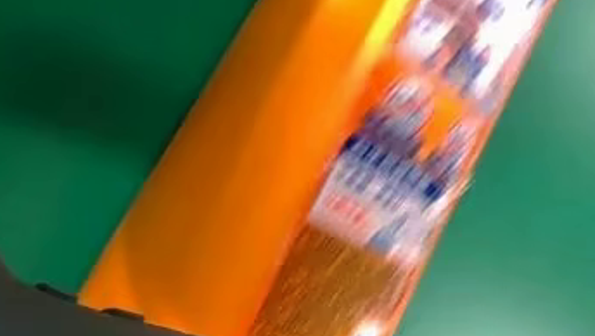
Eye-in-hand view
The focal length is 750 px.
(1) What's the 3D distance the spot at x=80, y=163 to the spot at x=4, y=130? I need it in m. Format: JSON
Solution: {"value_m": 0.024}
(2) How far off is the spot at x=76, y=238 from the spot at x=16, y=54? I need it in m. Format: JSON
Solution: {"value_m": 0.061}
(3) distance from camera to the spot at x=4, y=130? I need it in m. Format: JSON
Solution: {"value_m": 0.235}
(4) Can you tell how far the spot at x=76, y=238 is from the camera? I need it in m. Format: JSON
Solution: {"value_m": 0.256}
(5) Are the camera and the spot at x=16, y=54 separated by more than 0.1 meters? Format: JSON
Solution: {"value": true}
